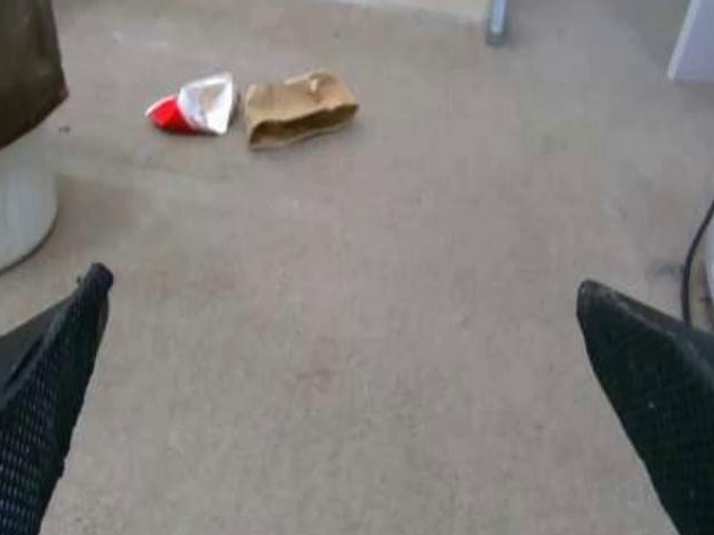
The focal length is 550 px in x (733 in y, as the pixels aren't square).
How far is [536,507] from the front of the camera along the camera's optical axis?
519 millimetres

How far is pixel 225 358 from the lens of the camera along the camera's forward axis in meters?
0.599

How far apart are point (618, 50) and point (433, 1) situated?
1.544ft

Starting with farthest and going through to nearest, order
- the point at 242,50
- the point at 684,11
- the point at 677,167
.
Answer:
1. the point at 684,11
2. the point at 242,50
3. the point at 677,167

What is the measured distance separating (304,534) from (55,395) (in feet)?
1.341

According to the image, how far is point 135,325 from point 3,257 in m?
0.193

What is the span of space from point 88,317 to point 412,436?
1.571ft

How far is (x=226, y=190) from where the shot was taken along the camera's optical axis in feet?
2.717

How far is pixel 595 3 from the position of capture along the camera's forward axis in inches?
68.02

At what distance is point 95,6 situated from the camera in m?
1.307

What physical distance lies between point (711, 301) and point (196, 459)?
66.8cm

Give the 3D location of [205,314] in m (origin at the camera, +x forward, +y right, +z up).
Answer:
(0.644, -0.181, -0.043)

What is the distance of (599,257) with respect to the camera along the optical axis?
81.9 cm

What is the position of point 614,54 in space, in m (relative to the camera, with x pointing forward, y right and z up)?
(1.440, 0.627, 0.390)

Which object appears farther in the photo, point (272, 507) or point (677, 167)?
point (677, 167)

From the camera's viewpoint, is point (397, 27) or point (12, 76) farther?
point (397, 27)

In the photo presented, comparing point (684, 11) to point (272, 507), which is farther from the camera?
point (684, 11)

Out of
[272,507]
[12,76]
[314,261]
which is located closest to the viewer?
[272,507]

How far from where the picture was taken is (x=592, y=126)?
1128 millimetres

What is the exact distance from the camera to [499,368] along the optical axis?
642mm

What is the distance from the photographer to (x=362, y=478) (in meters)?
0.517

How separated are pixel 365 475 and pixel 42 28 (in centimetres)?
51.3

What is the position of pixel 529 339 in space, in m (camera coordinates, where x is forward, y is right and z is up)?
(0.682, 0.205, -0.066)
